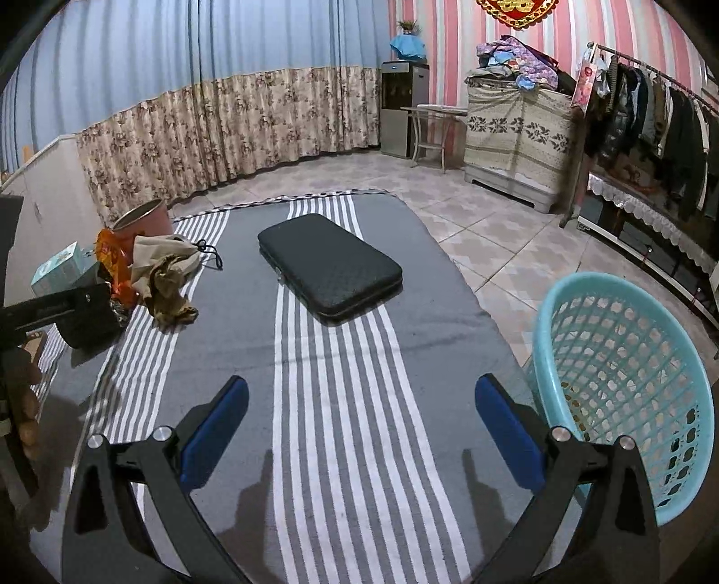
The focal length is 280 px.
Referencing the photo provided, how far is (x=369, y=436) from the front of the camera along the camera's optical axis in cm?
13.8

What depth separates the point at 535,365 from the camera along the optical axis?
14.6 cm

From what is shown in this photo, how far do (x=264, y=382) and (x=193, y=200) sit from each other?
2.287 m

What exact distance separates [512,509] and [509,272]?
1.112 m

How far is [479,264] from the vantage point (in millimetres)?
1088

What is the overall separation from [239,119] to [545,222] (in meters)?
2.428

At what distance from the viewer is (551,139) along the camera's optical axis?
123.2cm

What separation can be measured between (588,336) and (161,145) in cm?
248.2

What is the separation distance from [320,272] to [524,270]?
1.119 meters

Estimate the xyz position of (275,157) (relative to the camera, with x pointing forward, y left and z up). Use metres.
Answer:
(2.218, 0.774, 1.252)

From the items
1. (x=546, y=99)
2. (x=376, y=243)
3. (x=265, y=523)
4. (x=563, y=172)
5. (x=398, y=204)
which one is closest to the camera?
(x=265, y=523)

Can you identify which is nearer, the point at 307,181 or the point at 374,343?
the point at 374,343

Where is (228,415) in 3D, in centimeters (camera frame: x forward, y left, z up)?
(8.5, 4.8, -4.3)

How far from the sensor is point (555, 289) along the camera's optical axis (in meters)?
0.191

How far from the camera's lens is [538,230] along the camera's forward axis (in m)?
1.353

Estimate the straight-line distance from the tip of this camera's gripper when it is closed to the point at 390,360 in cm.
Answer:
5.3

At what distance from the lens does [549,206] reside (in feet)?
5.006

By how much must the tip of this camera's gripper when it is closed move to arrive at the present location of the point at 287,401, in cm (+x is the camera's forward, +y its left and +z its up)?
(2.6, 4.6, -2.8)

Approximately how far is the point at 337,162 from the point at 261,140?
73.5 centimetres

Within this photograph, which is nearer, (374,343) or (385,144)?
(374,343)

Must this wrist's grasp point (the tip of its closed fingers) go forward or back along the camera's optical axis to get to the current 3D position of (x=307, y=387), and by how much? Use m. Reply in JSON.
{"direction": "forward", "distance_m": 0.034}

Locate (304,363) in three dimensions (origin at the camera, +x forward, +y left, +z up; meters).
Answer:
(0.177, 0.038, -0.046)

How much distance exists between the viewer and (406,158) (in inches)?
95.65

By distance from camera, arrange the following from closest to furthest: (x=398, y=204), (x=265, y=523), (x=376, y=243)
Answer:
(x=265, y=523), (x=376, y=243), (x=398, y=204)

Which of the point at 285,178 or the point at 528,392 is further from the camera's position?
the point at 285,178

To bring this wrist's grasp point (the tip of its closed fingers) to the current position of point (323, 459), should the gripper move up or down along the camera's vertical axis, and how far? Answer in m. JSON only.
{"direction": "down", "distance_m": 0.051}

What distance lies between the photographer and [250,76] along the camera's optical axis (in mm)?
1606
